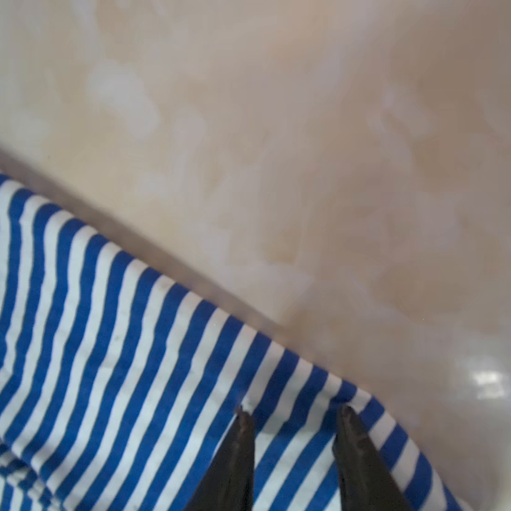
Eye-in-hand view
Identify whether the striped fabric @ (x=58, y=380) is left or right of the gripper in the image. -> Left, I think.
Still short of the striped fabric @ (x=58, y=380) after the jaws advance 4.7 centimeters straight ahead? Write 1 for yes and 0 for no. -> 0
